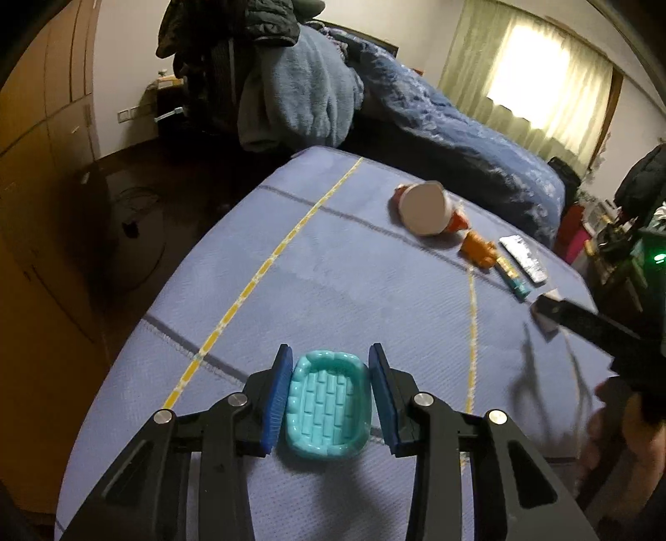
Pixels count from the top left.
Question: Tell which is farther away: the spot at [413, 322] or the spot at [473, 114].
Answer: the spot at [473, 114]

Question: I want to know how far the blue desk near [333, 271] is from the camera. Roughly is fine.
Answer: around 180 millimetres

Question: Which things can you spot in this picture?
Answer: I can see a black gripper, a small turquoise dish, a cloth-covered surface with yellow stripes, a white-ended container lying on its side, an orange item, a bed with blue patterned bedding, a curtained window and part of someone's hand.

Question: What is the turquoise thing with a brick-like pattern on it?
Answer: It looks like a small, shallow plastic dish or tray with rounded corners.

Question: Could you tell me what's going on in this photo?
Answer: In a bedroom, a black gripper has its two fingers on either side of a small turquoise dish on a bluish-grey covered surface, while a hand holds a dark device at the right and a few small items lie further back.

